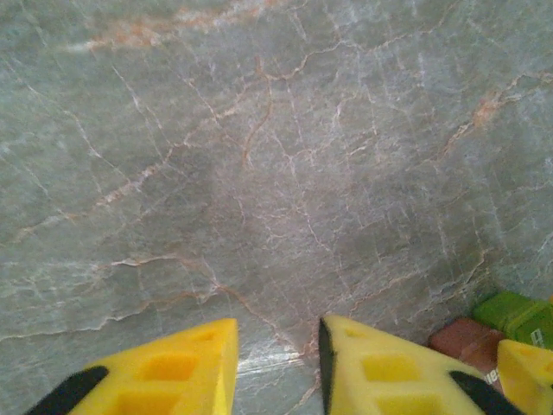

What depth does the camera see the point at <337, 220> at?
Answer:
From the viewpoint of this photo, the point at <337, 220> is 0.15 m away.
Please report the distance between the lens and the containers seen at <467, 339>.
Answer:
By my estimate, the containers seen at <467, 339> are 0.16 m from the camera.
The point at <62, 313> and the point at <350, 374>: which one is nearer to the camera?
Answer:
Of the two, the point at <62, 313> and the point at <350, 374>, the one nearest the camera is the point at <350, 374>.
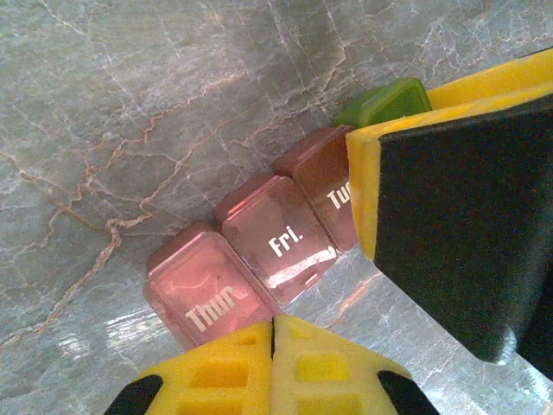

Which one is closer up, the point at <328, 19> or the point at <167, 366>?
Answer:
Comparing the point at <328, 19> with the point at <167, 366>, the nearer to the camera is the point at <167, 366>.
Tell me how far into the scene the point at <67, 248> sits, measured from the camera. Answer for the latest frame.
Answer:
The point at <67, 248> is at a depth of 0.11 m.
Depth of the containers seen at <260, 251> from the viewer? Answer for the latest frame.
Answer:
The distance between the camera and the containers seen at <260, 251> comes out to 0.11 m.
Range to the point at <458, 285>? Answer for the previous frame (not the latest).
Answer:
The depth at the point at <458, 285> is 0.18 m.
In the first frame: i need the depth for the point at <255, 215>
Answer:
The distance from the camera to the point at <255, 215> is 0.14 m.
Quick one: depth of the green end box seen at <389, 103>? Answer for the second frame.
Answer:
The estimated depth of the green end box seen at <389, 103> from the camera is 0.11 m.
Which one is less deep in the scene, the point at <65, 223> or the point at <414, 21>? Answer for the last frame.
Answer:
Of the point at <65, 223> and the point at <414, 21>, the camera is closer to the point at <65, 223>.
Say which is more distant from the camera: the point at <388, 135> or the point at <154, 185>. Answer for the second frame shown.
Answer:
Of the point at <388, 135> and the point at <154, 185>, the one sitting further away is the point at <154, 185>.
